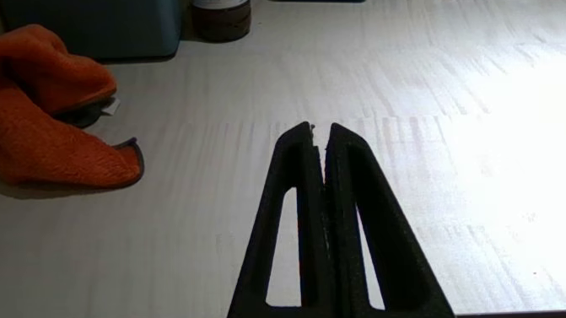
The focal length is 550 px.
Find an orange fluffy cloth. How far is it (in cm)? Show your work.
Pixel: (30, 82)
Edges: (18, 28), (74, 183)
Apparent span = √((74 - 18)² + (183 - 28)²) = 165 px
Real span ≈ 12.0 cm
Depth = focal length × real span / apparent span = 550 × 12.0 / 165 = 40.0 cm
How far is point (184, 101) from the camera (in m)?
0.497
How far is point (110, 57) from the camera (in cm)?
55.3
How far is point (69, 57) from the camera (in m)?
0.429
